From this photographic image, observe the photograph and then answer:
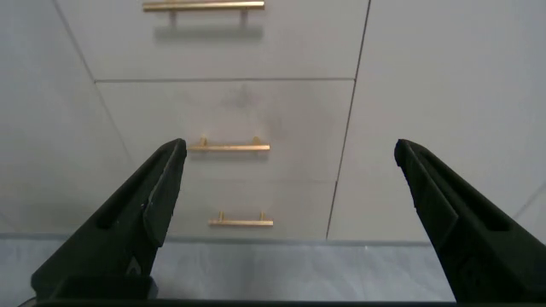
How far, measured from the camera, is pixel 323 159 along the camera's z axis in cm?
53.4

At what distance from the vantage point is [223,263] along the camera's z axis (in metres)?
0.792

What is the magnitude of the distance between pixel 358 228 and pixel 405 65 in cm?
42.0

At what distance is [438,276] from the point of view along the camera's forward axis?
751 millimetres

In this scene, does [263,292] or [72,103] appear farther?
[263,292]

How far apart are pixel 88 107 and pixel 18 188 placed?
1.230ft

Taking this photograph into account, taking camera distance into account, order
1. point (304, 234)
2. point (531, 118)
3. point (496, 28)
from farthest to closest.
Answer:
point (304, 234)
point (531, 118)
point (496, 28)

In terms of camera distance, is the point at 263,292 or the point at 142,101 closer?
the point at 142,101

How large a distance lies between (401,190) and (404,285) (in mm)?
320

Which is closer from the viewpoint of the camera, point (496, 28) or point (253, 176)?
point (496, 28)

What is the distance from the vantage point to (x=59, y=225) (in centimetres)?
76.5

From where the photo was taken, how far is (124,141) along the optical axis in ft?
1.695

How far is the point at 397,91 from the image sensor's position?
434 millimetres

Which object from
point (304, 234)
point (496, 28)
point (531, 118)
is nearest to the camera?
point (496, 28)

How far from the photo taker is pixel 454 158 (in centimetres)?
53.0

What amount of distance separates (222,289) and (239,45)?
639 millimetres

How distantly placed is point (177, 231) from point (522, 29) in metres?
0.788

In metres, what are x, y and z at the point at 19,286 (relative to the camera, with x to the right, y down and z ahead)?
(-0.715, 0.375, 0.778)

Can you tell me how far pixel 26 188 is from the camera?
0.640 metres

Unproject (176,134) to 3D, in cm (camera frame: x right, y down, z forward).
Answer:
(-17.4, -3.3, 49.8)

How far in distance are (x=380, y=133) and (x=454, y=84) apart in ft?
0.428

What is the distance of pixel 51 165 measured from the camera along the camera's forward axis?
576 millimetres

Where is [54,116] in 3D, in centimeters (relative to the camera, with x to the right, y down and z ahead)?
(-38.0, -6.3, 47.8)
